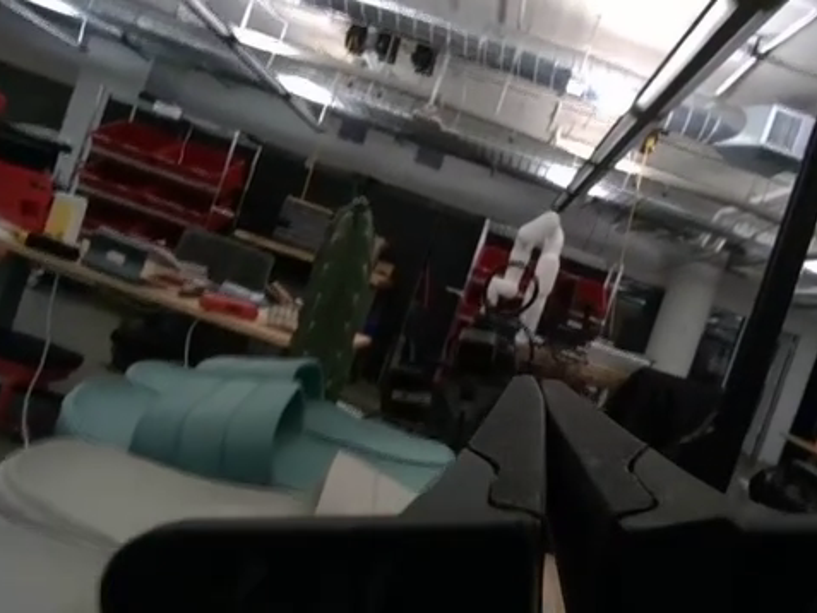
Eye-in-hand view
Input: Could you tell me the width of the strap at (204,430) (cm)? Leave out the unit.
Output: 7.3
